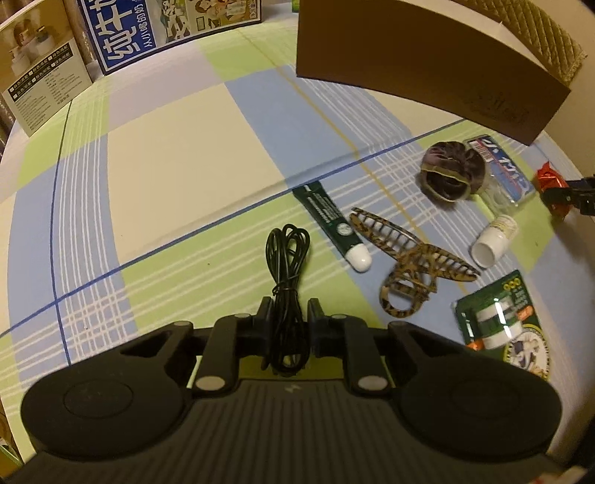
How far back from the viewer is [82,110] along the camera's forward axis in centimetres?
27.4

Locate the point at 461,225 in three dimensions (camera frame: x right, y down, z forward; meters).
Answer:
(0.148, -0.010, 0.210)

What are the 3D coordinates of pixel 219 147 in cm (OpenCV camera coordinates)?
(-6.6, -8.2, 23.8)

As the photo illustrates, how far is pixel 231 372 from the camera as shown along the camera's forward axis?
6.6 cm

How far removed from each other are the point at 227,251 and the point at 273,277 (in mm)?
45

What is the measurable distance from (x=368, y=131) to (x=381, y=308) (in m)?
0.173

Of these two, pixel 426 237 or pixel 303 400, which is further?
pixel 426 237

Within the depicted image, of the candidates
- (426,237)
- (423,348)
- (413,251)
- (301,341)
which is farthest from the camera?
(426,237)

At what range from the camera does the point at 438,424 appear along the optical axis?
42 mm

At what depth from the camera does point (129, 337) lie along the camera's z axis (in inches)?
6.32

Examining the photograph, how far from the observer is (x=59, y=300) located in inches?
6.50

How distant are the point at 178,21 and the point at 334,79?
27.4 centimetres

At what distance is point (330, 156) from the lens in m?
0.237

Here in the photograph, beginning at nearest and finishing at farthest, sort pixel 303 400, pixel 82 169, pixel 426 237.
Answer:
pixel 303 400, pixel 426 237, pixel 82 169

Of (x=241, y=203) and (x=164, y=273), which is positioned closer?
(x=164, y=273)

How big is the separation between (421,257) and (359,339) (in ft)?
0.398

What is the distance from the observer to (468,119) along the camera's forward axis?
0.283 metres

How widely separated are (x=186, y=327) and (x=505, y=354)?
22.0 centimetres

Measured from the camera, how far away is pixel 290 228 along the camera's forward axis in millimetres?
188

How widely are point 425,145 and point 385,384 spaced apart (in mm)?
261

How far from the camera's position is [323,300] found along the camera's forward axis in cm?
18.0

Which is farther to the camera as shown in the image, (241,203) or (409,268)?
(241,203)

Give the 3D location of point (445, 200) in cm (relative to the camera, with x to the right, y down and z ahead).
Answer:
(13.8, -3.2, 22.1)
